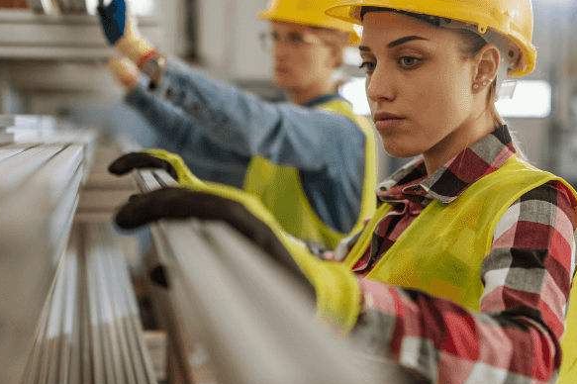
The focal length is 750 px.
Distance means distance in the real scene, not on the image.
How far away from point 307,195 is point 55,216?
71.0 inches

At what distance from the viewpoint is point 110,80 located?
2.75 meters

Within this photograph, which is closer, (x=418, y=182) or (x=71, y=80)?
(x=418, y=182)

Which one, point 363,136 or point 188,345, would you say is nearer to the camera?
point 188,345

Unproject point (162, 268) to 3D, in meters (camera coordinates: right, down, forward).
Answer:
(-0.22, 0.14, 1.35)

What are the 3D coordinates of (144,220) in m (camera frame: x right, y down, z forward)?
(-0.16, 0.03, 0.86)

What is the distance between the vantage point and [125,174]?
5.14ft

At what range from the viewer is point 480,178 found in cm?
124

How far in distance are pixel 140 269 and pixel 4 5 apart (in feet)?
3.05

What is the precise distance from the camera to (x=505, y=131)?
134 cm

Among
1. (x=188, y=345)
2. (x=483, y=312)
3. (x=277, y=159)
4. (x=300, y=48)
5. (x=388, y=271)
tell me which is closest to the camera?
(x=483, y=312)

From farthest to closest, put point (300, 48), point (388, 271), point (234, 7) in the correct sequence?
point (234, 7) → point (300, 48) → point (388, 271)

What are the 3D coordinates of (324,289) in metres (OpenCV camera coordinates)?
(0.04, 0.09, 0.73)

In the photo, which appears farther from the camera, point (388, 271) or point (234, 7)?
point (234, 7)

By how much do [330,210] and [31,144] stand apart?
1294mm

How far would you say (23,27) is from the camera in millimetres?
1819

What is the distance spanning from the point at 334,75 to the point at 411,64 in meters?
1.52

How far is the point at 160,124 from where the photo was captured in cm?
263

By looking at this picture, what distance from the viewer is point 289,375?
0.43m

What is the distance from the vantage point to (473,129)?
1.32m

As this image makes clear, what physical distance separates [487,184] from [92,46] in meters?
1.11

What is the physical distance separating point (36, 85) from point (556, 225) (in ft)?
9.10

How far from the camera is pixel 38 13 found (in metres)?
1.85
